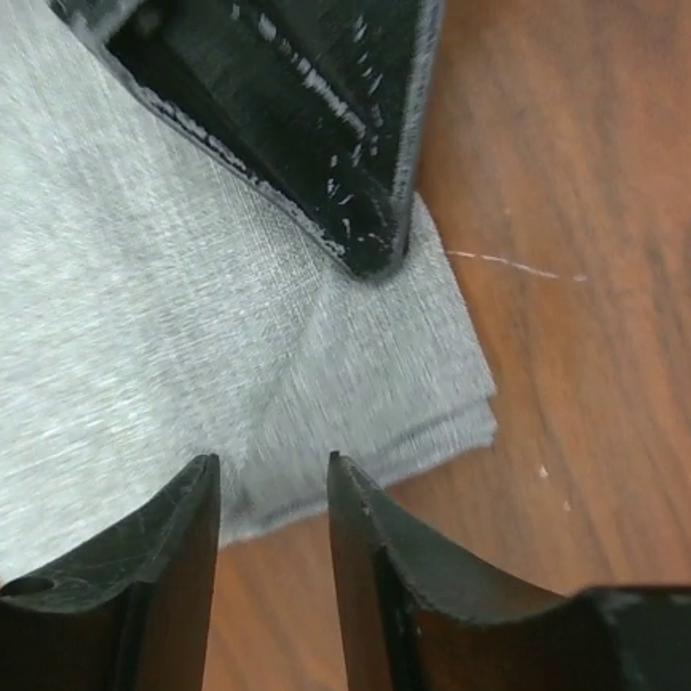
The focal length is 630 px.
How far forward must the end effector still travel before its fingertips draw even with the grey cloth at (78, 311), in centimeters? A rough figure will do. 5 centimeters forward.
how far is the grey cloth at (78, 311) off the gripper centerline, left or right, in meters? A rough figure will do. From here, 0.06 meters to the left.
